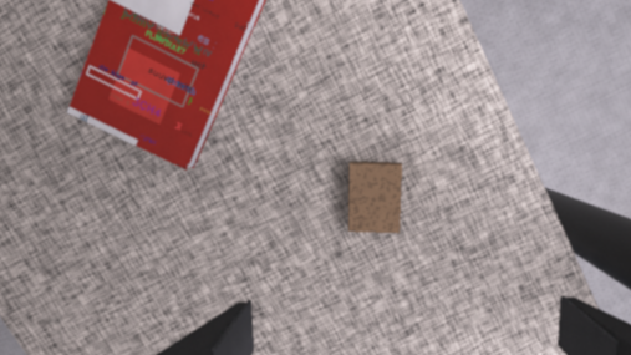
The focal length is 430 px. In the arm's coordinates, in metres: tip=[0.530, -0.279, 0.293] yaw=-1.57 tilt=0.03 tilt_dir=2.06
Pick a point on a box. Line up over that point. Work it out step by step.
Box: at (375, 197)
Spot straight below the gripper: (390, 188)
Offset right in the picture ≈ -0.015 m
Offset up in the picture ≈ -0.008 m
Picture right, in the arm's axes = (cos(yaw), sin(yaw)) = (cos(-1.57), sin(-1.57)) = (0.001, -1.000)
Picture up, in the arm's axes = (-sin(yaw), cos(yaw)) = (1.000, 0.001)
Move = offset right × picture right + offset up × picture up = -0.015 × (0.001, -1.000) + (-0.008) × (1.000, 0.001) = (-0.008, 0.015) m
Goal = tip + move = (0.530, -0.279) + (-0.008, 0.015) = (0.522, -0.264) m
Distance to move = √((-0.008)² + 0.015²) = 0.017 m
Lined up before moving (within 0.02 m)? 0.017 < 0.02, so yes
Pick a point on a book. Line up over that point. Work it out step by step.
Book: at (166, 51)
Spot straight below the gripper: (390, 188)
Offset right in the picture ≈ -0.210 m
Offset up in the picture ≈ 0.130 m
Picture right, in the arm's axes = (cos(yaw), sin(yaw)) = (cos(-1.57), sin(-1.57)) = (0.001, -1.000)
Picture up, in the arm's axes = (-sin(yaw), cos(yaw)) = (1.000, 0.001)
Move = offset right × picture right + offset up × picture up = -0.210 × (0.001, -1.000) + 0.130 × (1.000, 0.001) = (0.130, 0.210) m
Goal = tip + move = (0.530, -0.279) + (0.130, 0.210) = (0.660, -0.069) m
Distance to move = √(0.130² + 0.210²) = 0.247 m
Lined up before moving (within 0.02 m)? 0.247 ≥ 0.02, so no
